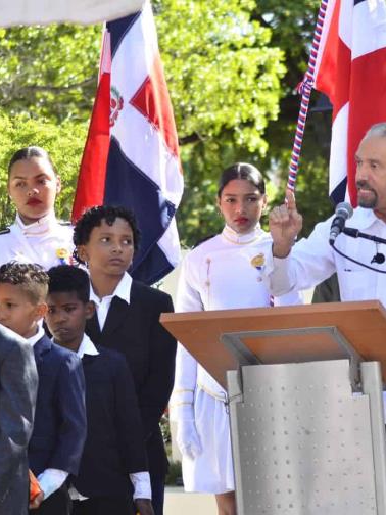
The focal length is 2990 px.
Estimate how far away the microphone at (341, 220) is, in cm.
1087.5
